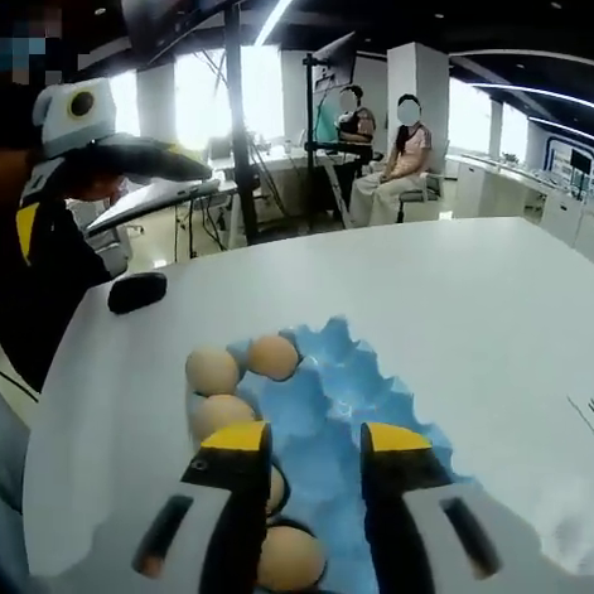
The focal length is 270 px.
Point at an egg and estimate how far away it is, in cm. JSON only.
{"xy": [273, 356], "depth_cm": 18.4}
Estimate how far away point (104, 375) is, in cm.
21.2
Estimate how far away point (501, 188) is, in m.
2.27
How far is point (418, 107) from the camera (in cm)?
145.7
